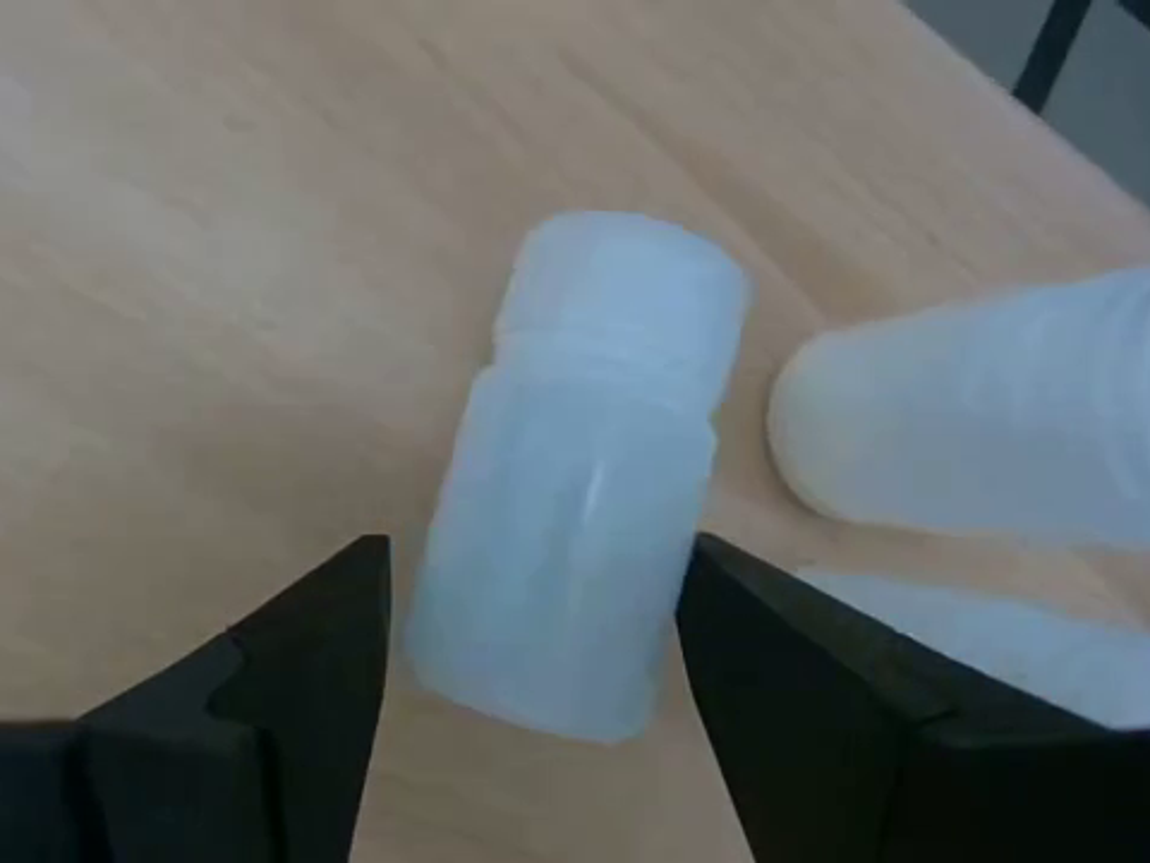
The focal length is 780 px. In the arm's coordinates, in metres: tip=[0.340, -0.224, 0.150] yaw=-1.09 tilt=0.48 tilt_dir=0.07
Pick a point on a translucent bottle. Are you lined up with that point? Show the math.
Translucent bottle: pixel (583, 454)
Where the gripper would land: (539, 568)
Error right in the image: about 0.000 m
Error up in the image: about 0.015 m
Image right, in the arm's axes = (cos(yaw), sin(yaw)) = (cos(-1.09), sin(-1.09)) = (0.462, -0.887)
Image up, in the arm's axes = (-sin(yaw), cos(yaw)) = (0.887, 0.462)
Move = error right * image right + error up * image up = 0.000 * (0.462, -0.887) + 0.015 * (0.887, 0.462) = (0.013, 0.007) m
Target = tip + move = (0.340, -0.224) + (0.013, 0.007) = (0.353, -0.217) m
Length of the move = sqrt(0.013^2 + 0.007^2) = 0.015 m
Lined up (within 0.02 m)? 0.015 < 0.02, so yes
